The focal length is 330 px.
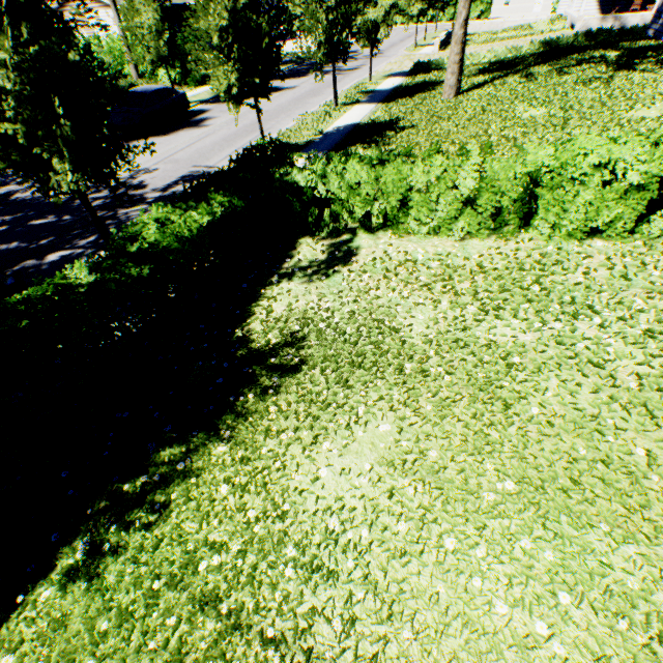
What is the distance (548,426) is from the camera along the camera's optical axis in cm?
374

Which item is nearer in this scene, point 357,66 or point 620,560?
point 620,560

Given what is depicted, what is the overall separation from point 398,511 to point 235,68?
492 inches

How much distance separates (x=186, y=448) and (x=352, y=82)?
89.8 feet

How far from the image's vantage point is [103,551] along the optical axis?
359 cm

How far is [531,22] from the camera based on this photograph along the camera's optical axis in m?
39.9

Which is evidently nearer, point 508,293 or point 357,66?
point 508,293

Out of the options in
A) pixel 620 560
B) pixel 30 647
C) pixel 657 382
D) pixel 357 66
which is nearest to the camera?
pixel 620 560

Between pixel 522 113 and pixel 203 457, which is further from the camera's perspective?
pixel 522 113

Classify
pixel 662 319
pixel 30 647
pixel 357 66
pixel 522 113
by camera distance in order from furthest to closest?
pixel 357 66 → pixel 522 113 → pixel 662 319 → pixel 30 647

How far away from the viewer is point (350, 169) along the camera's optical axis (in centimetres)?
687

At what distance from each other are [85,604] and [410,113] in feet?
61.0

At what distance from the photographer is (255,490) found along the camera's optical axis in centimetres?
375

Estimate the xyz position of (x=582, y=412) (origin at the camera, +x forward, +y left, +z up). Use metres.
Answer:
(3.77, -2.86, -0.93)

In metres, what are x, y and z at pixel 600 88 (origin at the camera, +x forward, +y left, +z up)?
(12.75, -10.34, 9.34)

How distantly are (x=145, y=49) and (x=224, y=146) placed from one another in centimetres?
1046

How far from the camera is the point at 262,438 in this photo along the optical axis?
14.0 ft

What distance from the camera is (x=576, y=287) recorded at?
5270 mm

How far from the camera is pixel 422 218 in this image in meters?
6.85

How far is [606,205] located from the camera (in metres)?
5.60

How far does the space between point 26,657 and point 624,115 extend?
17.2 metres

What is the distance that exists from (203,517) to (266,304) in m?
3.80

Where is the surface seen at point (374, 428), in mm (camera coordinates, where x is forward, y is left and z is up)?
(4086, -530, -1194)
